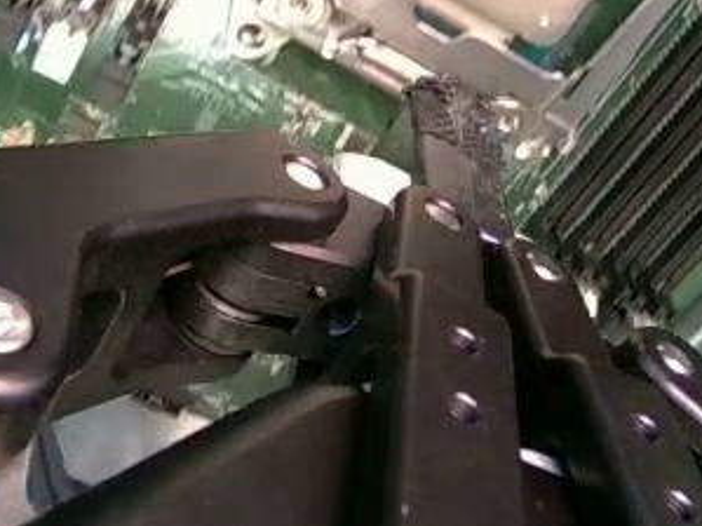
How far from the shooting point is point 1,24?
0.16 meters

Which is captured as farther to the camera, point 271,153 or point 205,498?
point 271,153

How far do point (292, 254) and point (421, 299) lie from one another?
0.064 ft

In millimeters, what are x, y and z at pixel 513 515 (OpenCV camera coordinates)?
(13, 20, 73)

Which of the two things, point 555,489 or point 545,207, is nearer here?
point 555,489

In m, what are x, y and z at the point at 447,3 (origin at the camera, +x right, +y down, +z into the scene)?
(0.018, -0.048, 0.170)

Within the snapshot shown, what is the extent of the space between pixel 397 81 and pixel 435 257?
0.258ft

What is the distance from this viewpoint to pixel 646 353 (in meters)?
0.12

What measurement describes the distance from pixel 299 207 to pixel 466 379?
0.03 meters

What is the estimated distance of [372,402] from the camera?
8.6cm

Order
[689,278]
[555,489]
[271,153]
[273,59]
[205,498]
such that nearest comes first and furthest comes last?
[205,498] → [555,489] → [271,153] → [273,59] → [689,278]

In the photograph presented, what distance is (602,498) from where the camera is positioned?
8.7 cm

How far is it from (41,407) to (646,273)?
0.16m

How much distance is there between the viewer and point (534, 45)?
0.18 meters

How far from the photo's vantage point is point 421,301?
9.6cm

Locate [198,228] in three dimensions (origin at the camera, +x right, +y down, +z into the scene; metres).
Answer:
(-0.016, -0.004, 0.098)

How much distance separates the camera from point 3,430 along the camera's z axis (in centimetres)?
6.9

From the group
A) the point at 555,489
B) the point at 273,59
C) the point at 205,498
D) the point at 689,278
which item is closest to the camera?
the point at 205,498

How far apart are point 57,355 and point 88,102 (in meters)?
0.13

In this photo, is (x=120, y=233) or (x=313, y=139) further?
(x=313, y=139)

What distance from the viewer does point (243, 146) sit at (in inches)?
4.45

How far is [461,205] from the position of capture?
0.446 feet

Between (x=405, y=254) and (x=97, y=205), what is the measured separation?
0.116 feet
